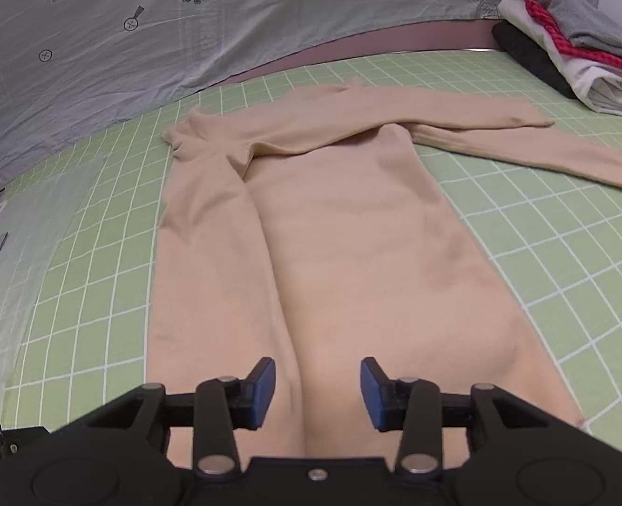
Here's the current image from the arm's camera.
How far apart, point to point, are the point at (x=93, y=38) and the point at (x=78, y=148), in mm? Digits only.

212

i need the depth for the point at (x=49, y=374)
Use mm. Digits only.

221

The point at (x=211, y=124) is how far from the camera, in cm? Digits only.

41.0

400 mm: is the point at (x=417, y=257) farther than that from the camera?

Nope.

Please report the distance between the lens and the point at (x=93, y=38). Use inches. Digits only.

17.5

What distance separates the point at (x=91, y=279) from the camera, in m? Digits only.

0.286

